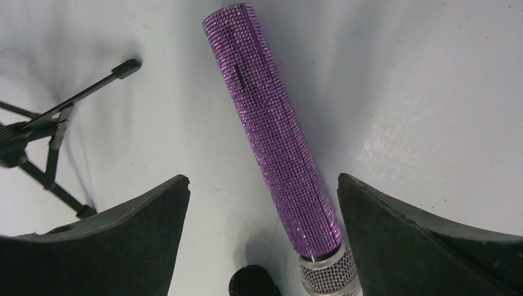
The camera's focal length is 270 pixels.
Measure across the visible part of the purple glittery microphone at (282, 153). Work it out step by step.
Real span ≈ 3.7 cm
Edges: (258, 163), (306, 145)
Apparent span = √((306 − 258)² + (163 − 145)²) = 51 px
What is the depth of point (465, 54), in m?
0.169
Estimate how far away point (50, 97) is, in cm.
26.3
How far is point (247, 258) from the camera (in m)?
0.273
